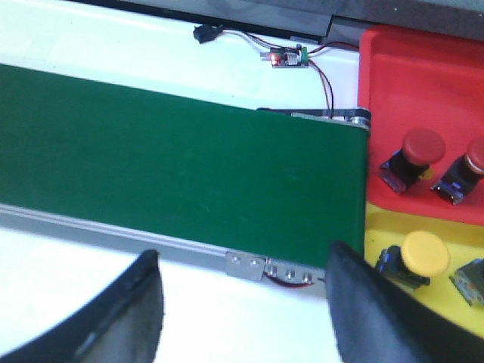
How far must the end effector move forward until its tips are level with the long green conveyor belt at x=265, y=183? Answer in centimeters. 20.9
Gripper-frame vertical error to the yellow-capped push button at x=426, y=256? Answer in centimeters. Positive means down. 9.6
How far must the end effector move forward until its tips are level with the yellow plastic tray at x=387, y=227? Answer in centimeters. 24.4
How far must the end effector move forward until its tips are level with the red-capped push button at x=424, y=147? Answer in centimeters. 23.4
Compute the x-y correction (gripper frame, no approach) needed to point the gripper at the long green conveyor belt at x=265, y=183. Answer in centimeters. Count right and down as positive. [1.8, 5.4]
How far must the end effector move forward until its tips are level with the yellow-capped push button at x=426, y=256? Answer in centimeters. 15.9
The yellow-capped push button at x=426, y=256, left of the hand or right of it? right
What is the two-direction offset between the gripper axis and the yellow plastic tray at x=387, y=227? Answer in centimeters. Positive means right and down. [14.7, 11.6]
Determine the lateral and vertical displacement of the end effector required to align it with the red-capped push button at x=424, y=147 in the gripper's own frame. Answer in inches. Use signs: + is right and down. [6.5, 1.1]
